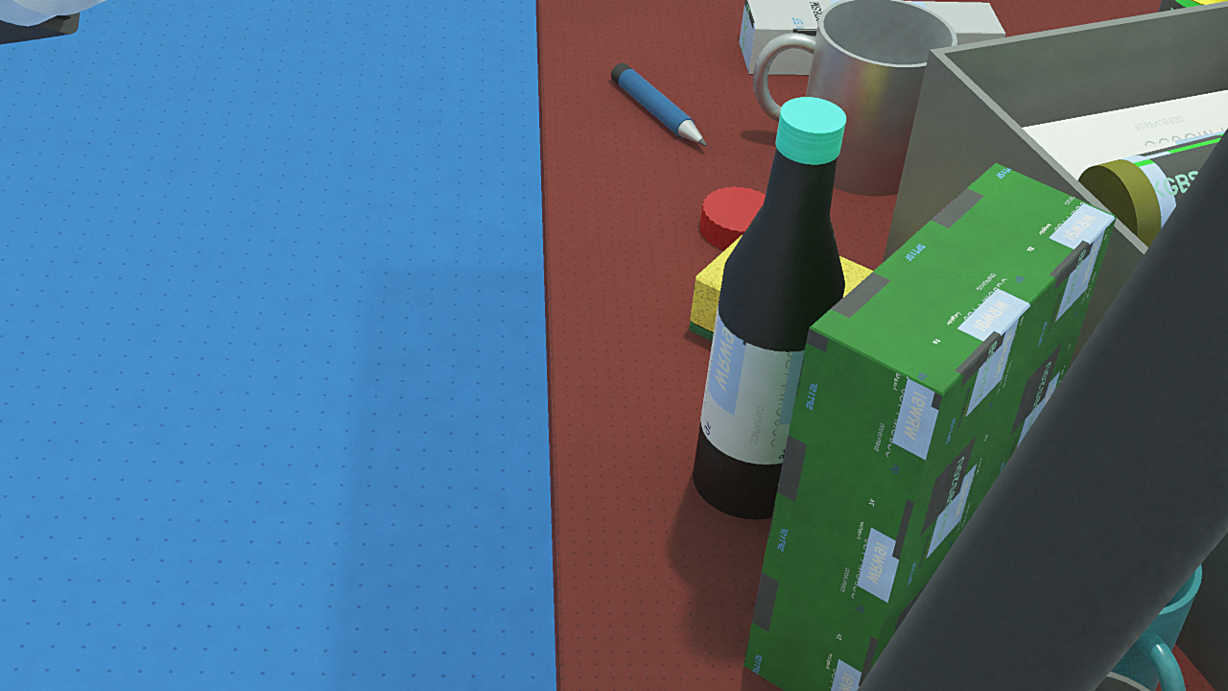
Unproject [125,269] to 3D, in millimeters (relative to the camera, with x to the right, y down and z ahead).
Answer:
(-678, -106, 2481)

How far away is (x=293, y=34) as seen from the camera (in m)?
3.001

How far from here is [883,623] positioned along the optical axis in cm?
78.8

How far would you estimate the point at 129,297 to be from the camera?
2.435 metres

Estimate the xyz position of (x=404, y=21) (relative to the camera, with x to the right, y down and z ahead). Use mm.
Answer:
(-359, -554, 3062)

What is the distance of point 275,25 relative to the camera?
3018 millimetres

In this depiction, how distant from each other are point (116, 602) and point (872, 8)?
4.005ft

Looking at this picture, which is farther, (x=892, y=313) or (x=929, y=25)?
(x=929, y=25)

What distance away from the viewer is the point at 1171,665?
2.553 feet

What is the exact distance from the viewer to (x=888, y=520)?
0.753 meters

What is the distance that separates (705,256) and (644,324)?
0.081 m

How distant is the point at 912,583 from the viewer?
31.48 inches

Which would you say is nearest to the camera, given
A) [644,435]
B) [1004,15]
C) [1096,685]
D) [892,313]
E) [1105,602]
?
[1105,602]

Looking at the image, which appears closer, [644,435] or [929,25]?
[644,435]

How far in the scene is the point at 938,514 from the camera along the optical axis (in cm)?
78.3

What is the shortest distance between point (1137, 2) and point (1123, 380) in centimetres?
108.6

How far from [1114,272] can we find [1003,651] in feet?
1.455
